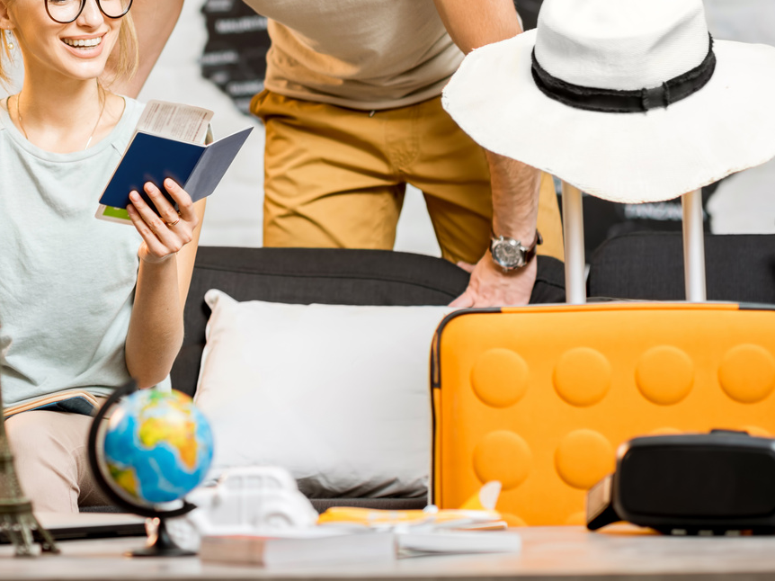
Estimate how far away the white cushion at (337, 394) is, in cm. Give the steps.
Endpoints: (194, 394), (429, 392)
Actual size ≈ 30.1 cm
Apparent size = √((429 − 194)² + (394 − 392)²) = 235 px
Focal length ≈ 3120 px
Distance = focal length × actual size ÷ apparent size = 3120 × 30.1 ÷ 235 = 399.6 cm
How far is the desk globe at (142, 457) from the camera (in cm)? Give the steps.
Endpoints: (134, 382), (134, 556)
Actual size ≈ 16.3 cm
Apparent size = 556 − 382 = 174 px
Distance = focal length × actual size ÷ apparent size = 3120 × 16.3 ÷ 174 = 292.3 cm
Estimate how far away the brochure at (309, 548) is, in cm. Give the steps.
Endpoints: (198, 550), (395, 543)
Actual size ≈ 18.0 cm
Apparent size = √((395 − 198)² + (550 − 543)²) = 197 px
Distance = focal length × actual size ÷ apparent size = 3120 × 18.0 ÷ 197 = 285.1 cm
